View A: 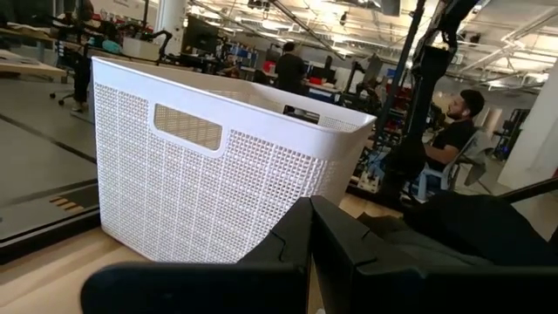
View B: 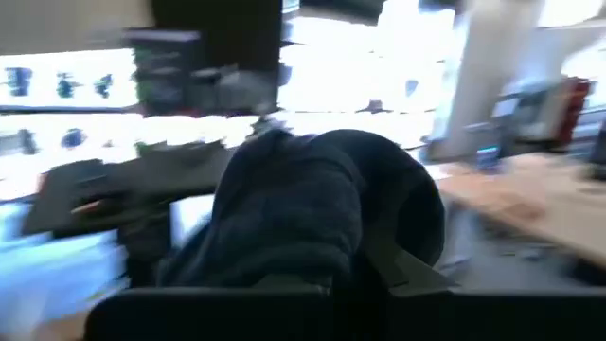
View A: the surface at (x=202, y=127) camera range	52.0 cm
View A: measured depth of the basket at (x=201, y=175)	27.8 cm
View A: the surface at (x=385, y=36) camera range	500.5 cm
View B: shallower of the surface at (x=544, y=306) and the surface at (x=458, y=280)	The surface at (x=544, y=306)
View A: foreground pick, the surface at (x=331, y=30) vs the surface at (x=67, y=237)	The surface at (x=67, y=237)
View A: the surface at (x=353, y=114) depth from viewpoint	55.8 cm
